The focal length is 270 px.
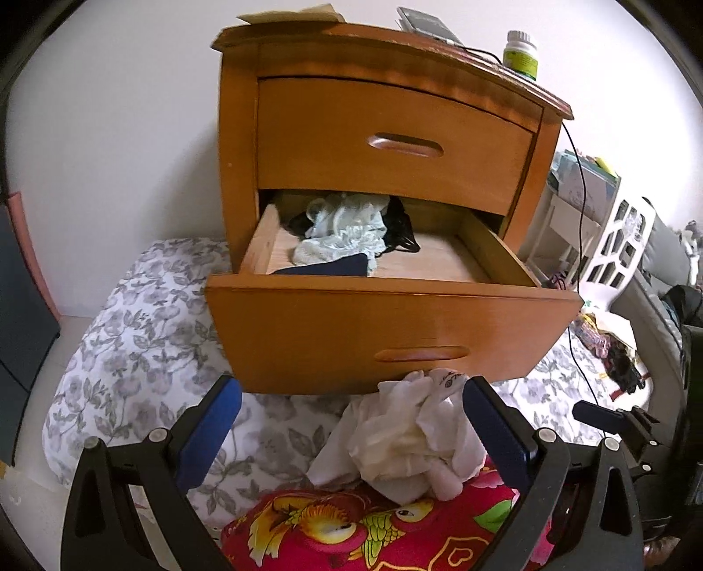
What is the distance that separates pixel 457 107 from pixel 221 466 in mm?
570

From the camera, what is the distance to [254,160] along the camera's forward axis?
0.28 meters

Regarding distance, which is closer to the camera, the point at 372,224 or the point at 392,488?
the point at 392,488

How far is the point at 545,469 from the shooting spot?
48 mm

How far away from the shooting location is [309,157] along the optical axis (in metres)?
0.29

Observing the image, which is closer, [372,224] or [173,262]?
[372,224]

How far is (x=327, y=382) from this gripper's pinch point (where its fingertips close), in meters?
0.14

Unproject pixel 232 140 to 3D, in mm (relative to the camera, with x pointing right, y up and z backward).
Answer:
(-142, 194, -260)

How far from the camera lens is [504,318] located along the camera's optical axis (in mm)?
223

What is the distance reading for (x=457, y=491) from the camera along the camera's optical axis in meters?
0.17

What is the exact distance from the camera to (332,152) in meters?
0.29

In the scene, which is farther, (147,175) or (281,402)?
(147,175)

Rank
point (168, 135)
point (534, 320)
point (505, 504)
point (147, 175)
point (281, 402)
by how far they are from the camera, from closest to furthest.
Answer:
1. point (505, 504)
2. point (534, 320)
3. point (281, 402)
4. point (168, 135)
5. point (147, 175)

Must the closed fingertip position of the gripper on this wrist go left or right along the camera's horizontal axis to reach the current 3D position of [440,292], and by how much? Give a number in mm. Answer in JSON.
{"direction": "right", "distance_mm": 68}

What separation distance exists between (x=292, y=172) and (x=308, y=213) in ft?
0.32

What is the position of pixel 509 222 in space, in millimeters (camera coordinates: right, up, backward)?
(256, 127, -366)

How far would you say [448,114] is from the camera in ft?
0.86

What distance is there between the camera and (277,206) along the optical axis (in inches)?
15.32

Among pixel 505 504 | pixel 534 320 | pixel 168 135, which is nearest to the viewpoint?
pixel 505 504

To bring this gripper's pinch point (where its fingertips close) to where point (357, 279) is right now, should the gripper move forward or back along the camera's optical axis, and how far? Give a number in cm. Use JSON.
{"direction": "forward", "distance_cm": 6.4}

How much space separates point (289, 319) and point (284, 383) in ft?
0.31

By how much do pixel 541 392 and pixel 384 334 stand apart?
45.2cm

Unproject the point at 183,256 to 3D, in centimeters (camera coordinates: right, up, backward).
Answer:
(-46.2, 12.6, -63.7)

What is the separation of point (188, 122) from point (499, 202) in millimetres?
752

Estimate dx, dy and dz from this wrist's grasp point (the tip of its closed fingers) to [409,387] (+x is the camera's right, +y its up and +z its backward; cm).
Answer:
(5.2, -4.0, -9.3)

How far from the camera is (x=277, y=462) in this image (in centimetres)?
31.5

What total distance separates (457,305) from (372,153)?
217 millimetres
